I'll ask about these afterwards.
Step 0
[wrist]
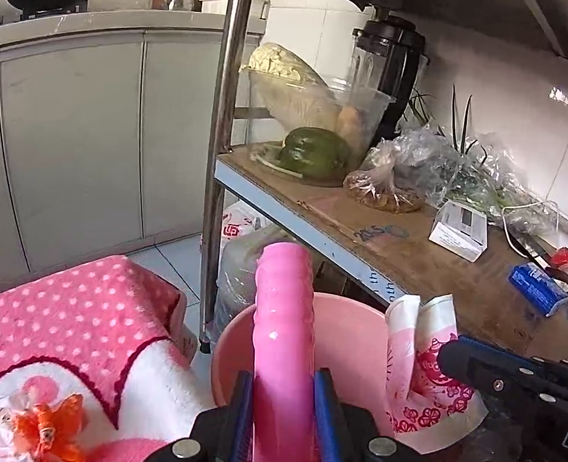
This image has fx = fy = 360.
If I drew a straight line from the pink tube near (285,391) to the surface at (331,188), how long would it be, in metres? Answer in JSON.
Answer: {"result_m": 0.447}
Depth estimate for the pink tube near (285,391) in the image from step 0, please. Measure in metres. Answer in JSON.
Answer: {"result_m": 0.110}
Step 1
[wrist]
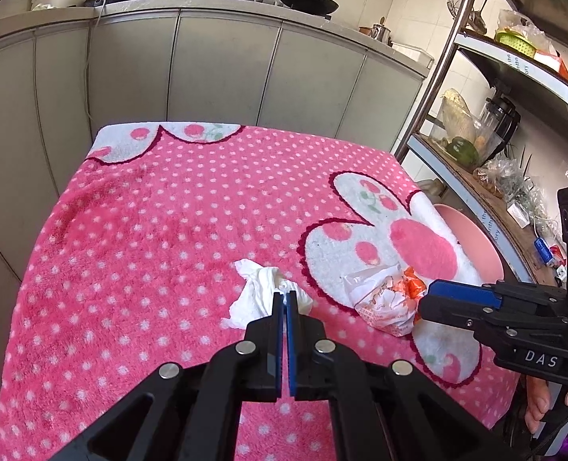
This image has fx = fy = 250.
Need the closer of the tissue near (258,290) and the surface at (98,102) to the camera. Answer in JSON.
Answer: {"result": "tissue near (258,290)"}
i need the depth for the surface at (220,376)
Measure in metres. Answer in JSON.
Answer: {"result_m": 0.063}
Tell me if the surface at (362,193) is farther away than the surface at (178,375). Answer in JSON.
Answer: {"result": true}
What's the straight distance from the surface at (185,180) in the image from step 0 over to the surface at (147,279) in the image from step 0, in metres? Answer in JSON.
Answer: {"result_m": 0.819}
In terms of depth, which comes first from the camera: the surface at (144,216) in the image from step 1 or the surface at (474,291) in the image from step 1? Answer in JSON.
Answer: {"result": "surface at (474,291) in the image from step 1"}
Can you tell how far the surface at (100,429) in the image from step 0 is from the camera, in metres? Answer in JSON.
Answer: {"result_m": 0.197}
